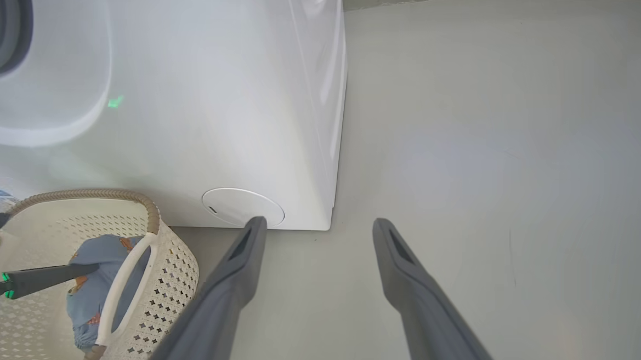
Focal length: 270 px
> Of the white washing machine at (207,93) and point (341,330), is the latter farther from the camera?
yes
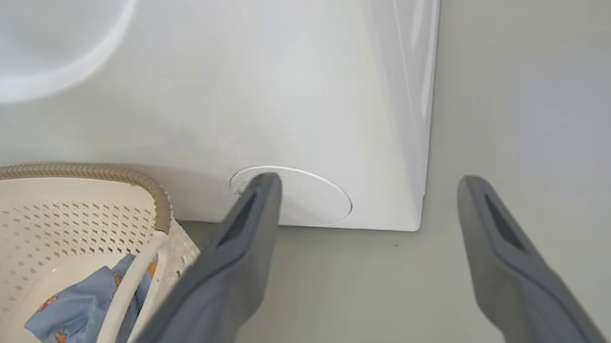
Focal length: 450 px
> Of point (131,98) and the basket at (27,173), is the latter farther from the camera?
yes
